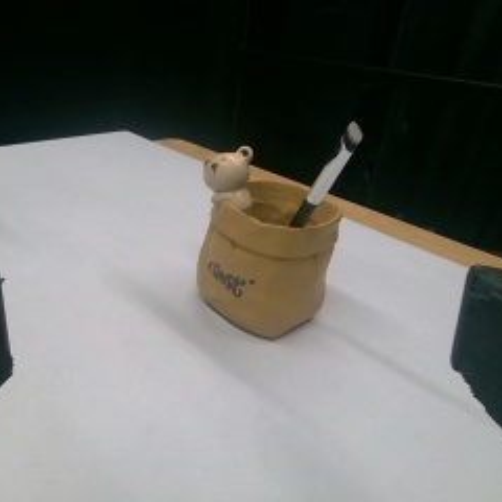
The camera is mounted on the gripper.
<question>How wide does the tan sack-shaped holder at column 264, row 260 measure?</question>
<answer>7.6 centimeters</answer>
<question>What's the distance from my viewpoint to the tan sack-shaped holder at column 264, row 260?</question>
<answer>25.8 centimeters</answer>
